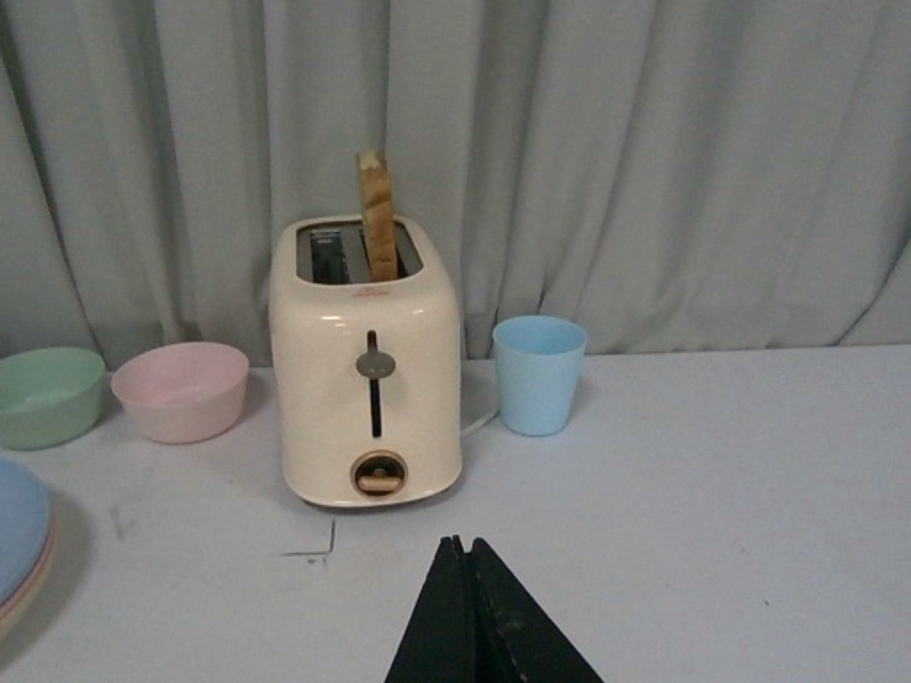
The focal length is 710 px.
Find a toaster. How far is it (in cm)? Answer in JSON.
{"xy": [366, 352], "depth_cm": 44.9}
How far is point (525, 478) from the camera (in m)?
0.55
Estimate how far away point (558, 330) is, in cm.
61.0
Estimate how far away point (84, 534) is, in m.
0.51
